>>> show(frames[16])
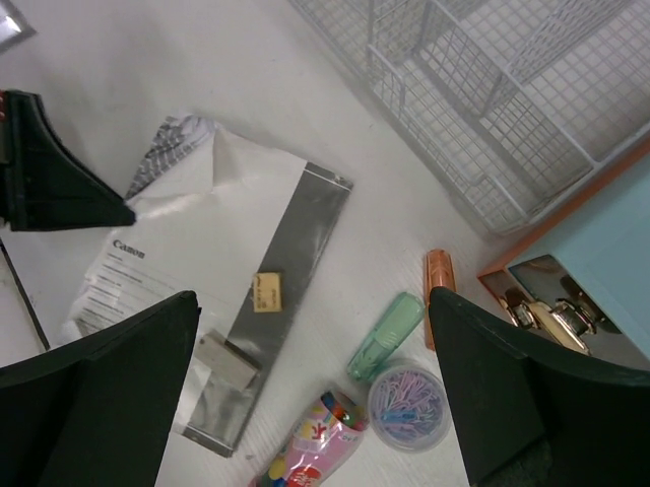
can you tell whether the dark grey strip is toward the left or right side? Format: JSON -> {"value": "left"}
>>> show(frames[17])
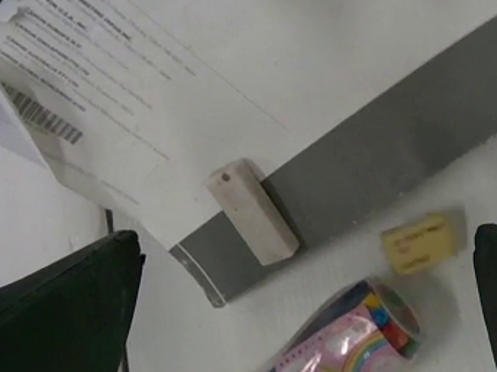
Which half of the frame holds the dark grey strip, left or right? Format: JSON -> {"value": "right"}
